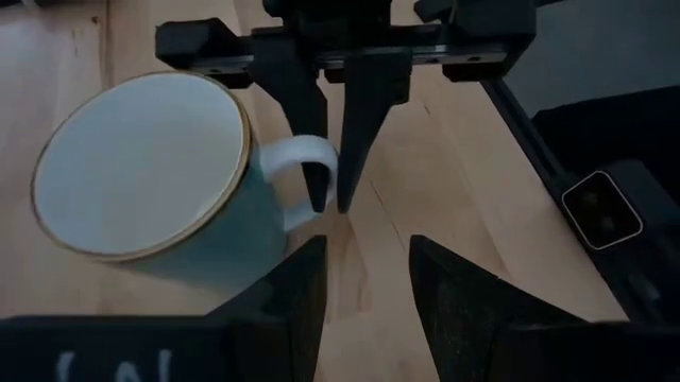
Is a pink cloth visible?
no
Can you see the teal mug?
yes
